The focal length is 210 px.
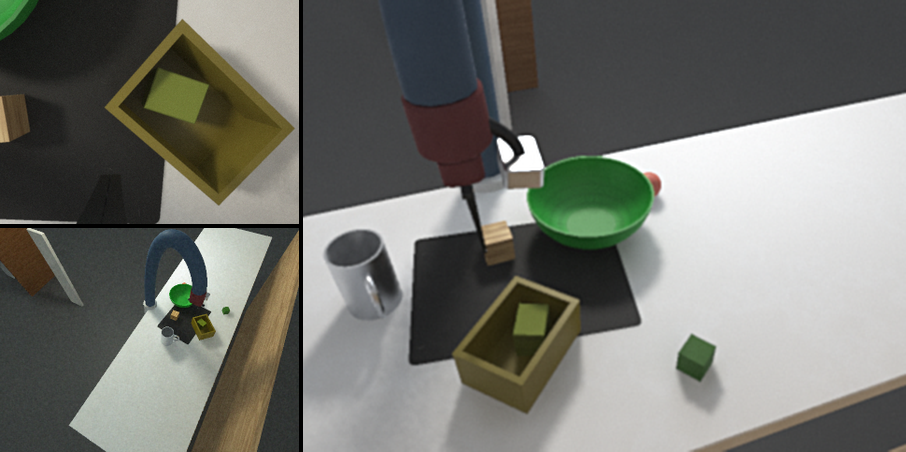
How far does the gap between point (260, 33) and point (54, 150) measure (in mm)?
254

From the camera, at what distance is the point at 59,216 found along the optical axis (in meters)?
0.238

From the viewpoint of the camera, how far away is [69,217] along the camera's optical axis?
9.42 inches

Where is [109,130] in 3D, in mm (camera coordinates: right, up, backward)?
(-44, -20, -230)

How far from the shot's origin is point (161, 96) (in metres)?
0.185

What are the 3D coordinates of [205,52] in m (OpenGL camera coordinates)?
(0.044, 0.046, -0.170)

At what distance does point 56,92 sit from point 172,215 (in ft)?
0.629

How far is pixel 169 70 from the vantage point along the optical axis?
0.740 ft

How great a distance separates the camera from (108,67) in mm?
221

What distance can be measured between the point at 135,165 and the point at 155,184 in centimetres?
3.3

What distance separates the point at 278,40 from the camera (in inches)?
9.36

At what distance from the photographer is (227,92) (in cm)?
20.8

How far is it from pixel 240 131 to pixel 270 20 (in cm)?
12.0

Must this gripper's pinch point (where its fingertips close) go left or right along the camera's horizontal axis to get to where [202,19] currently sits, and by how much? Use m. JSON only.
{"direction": "right", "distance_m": 0.075}

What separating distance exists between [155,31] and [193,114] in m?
0.097

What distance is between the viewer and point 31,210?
0.766 ft

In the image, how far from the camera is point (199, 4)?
22.4cm

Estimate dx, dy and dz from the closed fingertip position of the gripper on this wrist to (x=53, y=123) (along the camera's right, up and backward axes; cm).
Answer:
(-8.3, 2.2, -11.2)

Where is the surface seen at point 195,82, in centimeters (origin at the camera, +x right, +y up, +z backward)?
(3.9, 2.5, -18.7)

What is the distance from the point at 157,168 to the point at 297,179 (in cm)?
16.6
